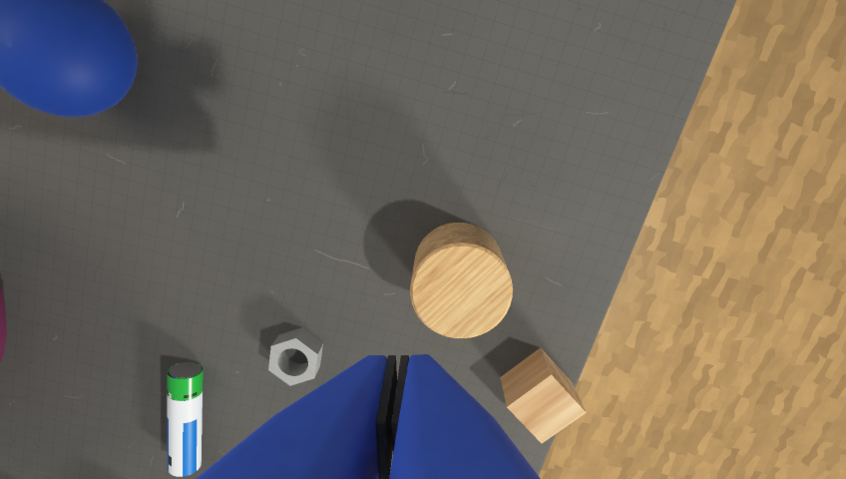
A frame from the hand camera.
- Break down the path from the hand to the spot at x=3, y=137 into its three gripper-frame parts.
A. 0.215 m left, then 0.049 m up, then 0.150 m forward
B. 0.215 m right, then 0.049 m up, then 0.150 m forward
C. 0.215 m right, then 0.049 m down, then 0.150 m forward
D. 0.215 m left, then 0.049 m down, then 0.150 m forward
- A
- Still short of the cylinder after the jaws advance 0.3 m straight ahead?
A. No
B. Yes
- A
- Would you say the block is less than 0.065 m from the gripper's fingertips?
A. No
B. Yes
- A
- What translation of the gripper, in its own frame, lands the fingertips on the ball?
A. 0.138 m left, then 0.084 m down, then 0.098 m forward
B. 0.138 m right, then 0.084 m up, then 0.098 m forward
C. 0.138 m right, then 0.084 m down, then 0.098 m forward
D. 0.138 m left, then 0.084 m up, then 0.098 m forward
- D
